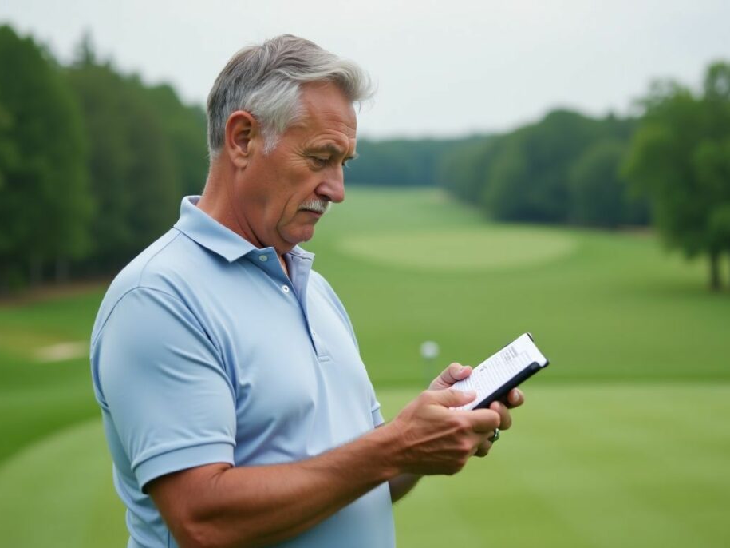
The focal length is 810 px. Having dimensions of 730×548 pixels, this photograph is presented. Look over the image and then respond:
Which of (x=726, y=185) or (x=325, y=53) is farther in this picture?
(x=726, y=185)

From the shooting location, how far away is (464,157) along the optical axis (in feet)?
260

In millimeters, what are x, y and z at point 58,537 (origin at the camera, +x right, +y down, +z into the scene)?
(-2097, 1800, 5605)

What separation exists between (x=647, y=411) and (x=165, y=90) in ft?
158

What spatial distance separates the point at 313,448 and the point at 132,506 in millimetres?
465

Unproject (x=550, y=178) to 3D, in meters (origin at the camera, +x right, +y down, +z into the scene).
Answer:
(14.47, -7.45, 63.00)

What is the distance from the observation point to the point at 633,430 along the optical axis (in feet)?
26.5

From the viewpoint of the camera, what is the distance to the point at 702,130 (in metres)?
34.9

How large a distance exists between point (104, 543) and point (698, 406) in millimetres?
6914

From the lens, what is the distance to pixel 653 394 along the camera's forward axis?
10.5 metres

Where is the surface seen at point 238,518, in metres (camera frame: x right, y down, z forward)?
(-0.26, 0.51, 1.69)

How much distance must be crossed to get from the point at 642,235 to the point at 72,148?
125ft

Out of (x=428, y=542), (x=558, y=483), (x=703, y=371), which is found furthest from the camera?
(x=703, y=371)

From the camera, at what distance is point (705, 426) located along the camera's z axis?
817 centimetres

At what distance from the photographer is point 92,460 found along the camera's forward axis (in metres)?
7.63

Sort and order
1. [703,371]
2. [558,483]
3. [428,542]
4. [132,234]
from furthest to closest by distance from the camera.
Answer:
[132,234]
[703,371]
[558,483]
[428,542]

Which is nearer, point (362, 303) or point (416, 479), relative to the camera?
point (416, 479)

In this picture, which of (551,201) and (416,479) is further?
(551,201)

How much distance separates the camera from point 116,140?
1458 inches

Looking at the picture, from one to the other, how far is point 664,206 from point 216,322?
35.7 metres

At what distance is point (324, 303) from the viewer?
2.34 m

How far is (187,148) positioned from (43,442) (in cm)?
4091

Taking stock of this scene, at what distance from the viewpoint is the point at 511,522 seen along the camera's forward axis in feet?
18.1
